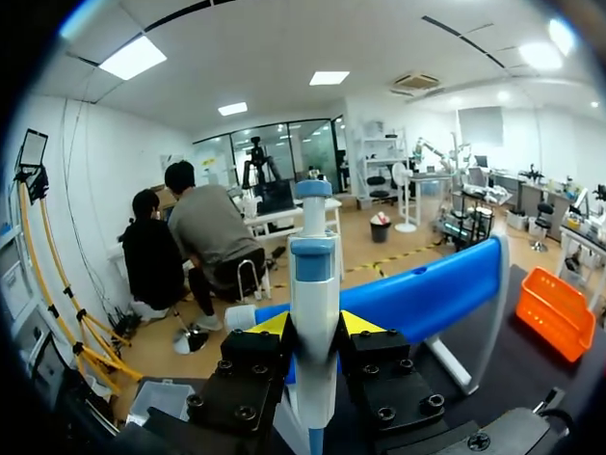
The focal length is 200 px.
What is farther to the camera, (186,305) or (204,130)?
(204,130)

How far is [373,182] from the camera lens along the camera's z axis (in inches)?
119.25

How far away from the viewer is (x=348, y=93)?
3770 mm

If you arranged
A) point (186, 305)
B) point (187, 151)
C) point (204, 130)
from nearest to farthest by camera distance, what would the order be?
1. point (186, 305)
2. point (187, 151)
3. point (204, 130)

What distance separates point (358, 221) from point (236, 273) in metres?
2.70

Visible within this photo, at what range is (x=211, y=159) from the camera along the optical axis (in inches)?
202.52

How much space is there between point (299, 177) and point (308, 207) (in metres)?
5.77

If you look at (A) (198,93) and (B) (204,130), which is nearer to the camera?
(A) (198,93)

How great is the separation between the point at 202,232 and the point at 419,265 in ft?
6.39

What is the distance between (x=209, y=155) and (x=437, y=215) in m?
5.67

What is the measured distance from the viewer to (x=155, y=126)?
110.75 inches

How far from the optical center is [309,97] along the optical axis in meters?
4.01

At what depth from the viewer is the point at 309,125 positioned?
5.27 meters

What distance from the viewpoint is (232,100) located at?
3330mm

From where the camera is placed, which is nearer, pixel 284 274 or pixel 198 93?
pixel 284 274

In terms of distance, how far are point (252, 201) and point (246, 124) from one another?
14.749 feet

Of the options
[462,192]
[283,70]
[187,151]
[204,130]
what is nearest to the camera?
[462,192]

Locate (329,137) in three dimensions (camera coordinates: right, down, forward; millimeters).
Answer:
(718, -2588, 5434)

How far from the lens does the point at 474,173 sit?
1.51m

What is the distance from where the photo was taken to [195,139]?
15.942 feet

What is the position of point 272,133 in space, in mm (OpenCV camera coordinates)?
(-871, -2601, 5206)

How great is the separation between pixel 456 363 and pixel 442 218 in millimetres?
2937

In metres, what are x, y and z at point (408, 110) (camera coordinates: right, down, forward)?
(2.603, -3.018, 4.072)
